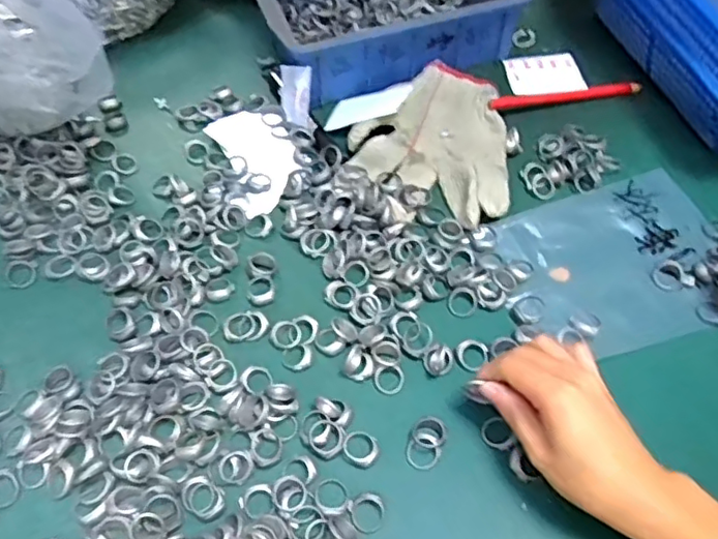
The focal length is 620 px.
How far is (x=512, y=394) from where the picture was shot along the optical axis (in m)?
0.372

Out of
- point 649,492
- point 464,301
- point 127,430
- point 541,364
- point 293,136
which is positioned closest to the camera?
point 649,492

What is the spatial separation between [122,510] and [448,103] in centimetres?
44.4

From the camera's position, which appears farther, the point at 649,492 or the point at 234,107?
the point at 234,107

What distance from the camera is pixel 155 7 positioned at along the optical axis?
2.247 feet

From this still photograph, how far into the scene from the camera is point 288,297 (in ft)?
1.567

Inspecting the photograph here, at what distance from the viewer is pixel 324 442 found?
402 millimetres

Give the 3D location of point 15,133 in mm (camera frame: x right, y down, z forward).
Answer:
(-311, -121, 565)

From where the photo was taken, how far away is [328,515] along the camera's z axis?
370 mm

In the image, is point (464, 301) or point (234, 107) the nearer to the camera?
point (464, 301)

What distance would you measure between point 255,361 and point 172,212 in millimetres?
165

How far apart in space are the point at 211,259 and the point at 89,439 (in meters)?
0.162

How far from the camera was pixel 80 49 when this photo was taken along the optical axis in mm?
578

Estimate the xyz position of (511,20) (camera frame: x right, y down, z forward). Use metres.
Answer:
(0.151, -0.245, 0.627)

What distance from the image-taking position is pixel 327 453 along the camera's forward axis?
0.399 metres

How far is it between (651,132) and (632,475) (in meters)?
0.386

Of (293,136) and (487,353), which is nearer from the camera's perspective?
(487,353)

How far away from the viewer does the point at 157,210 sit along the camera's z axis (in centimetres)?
52.9

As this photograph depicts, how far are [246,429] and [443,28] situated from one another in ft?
1.383

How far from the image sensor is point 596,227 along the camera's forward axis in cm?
52.1

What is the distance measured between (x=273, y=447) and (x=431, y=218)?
23.2cm

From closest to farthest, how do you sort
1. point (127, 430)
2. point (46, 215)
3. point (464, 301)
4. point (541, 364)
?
point (541, 364)
point (127, 430)
point (464, 301)
point (46, 215)

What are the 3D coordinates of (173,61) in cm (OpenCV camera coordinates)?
(-20.2, -22.4, 68.5)
